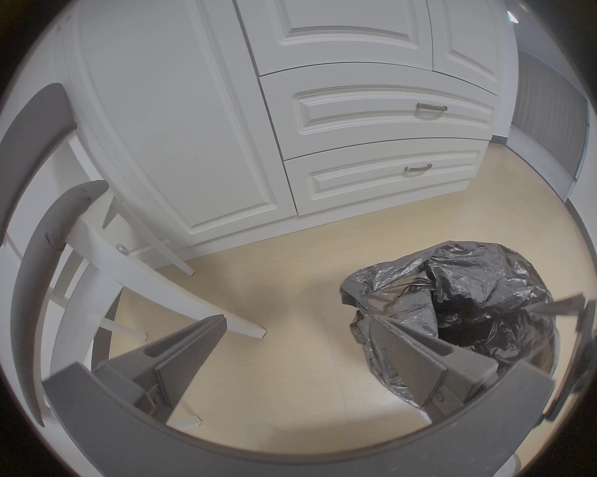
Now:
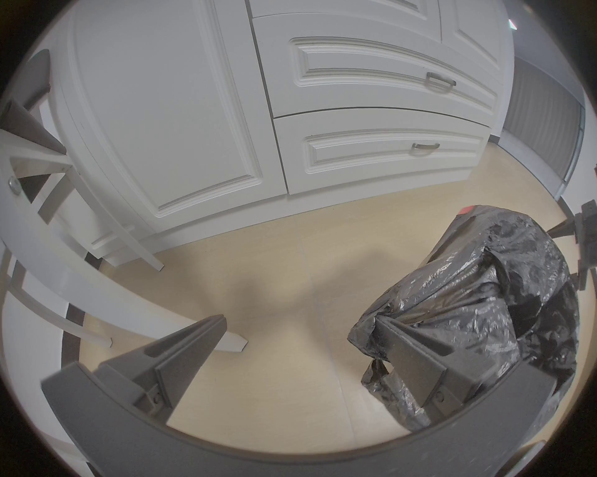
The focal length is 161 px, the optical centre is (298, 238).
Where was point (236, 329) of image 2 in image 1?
[257, 321]
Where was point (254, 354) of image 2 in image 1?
[271, 340]
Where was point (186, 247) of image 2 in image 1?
[213, 256]
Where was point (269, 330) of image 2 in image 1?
[283, 322]
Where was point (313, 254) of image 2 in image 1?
[318, 263]
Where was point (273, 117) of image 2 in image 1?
[283, 160]
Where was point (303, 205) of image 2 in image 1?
[310, 222]
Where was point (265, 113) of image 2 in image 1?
[276, 157]
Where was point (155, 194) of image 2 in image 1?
[190, 216]
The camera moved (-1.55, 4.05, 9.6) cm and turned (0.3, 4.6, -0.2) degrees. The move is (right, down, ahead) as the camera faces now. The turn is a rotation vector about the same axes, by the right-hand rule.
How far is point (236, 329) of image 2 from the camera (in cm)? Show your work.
Match in image 1: (257, 321)
Lens distortion: too large to triangulate
Depth by eye: about 29.0 cm
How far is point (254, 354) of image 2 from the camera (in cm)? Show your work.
Match in image 1: (271, 340)
Lens distortion: too large to triangulate
Depth by eye: about 25.7 cm
